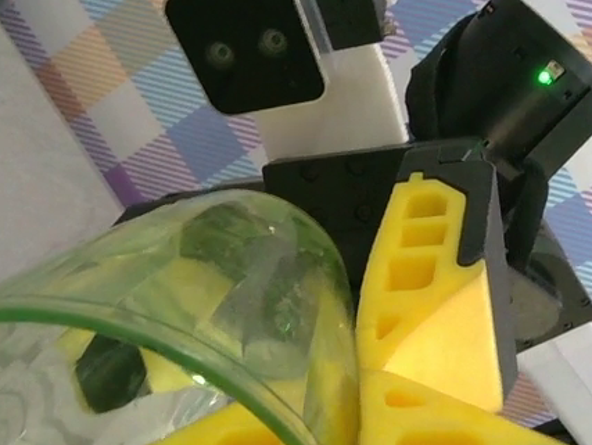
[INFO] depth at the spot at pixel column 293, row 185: 177mm.
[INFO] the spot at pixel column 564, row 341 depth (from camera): 292mm.
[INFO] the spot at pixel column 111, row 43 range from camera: 762mm.
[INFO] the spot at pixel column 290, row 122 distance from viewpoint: 184mm.
